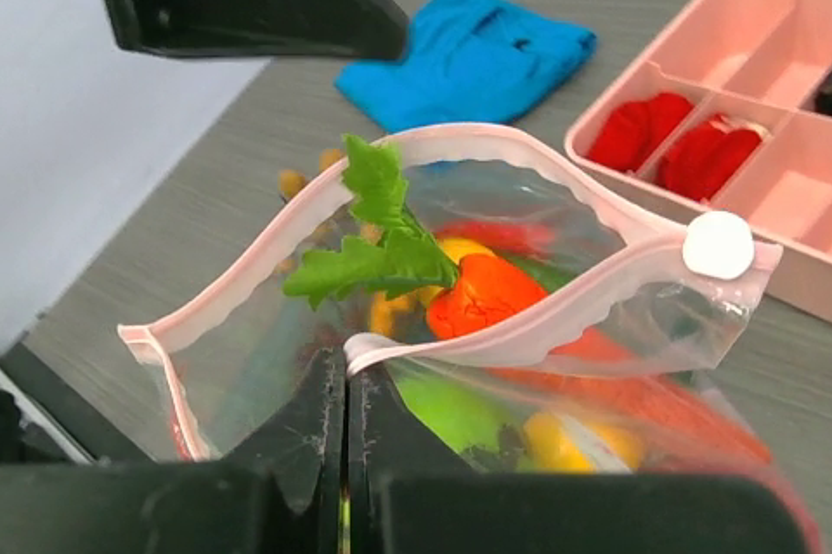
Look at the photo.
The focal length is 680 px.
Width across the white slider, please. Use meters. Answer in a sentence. I'd say 0.017 m.
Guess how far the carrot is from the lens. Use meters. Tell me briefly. Roughly 0.234 m.
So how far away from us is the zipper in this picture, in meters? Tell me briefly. About 0.174 m.
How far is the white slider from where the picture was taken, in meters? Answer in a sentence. It's roughly 0.166 m from the lens.
